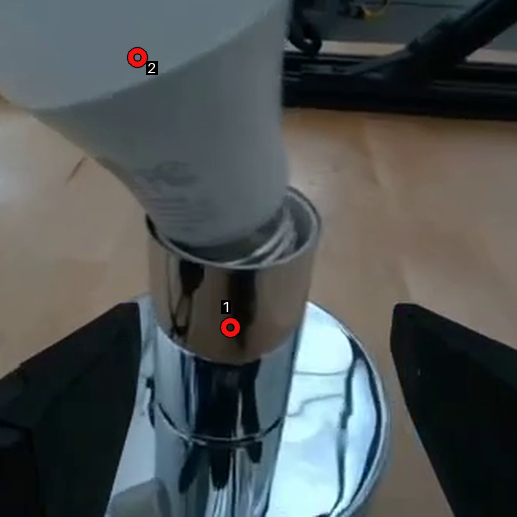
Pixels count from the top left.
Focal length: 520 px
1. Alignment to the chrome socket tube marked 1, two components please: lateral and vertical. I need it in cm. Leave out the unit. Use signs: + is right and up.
[-0.7, -0.1]
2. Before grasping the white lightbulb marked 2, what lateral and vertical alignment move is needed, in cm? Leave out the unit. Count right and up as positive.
[-2.1, +5.4]
